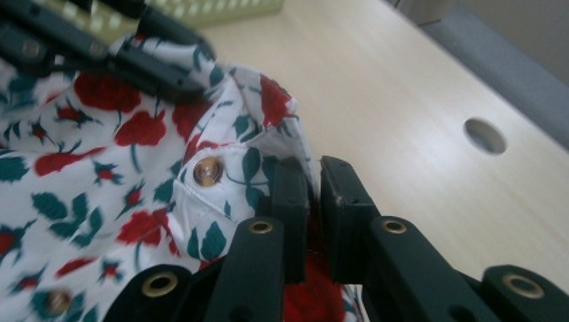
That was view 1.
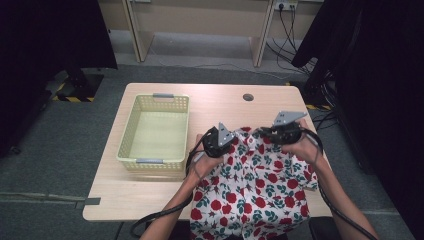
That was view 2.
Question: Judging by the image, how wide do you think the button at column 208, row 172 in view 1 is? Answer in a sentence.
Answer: Width-wise, the button at column 208, row 172 in view 1 comes in at 14 mm.

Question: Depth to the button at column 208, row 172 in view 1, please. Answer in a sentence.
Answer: In camera coordinates, the button at column 208, row 172 in view 1 has a depth of 131 mm.

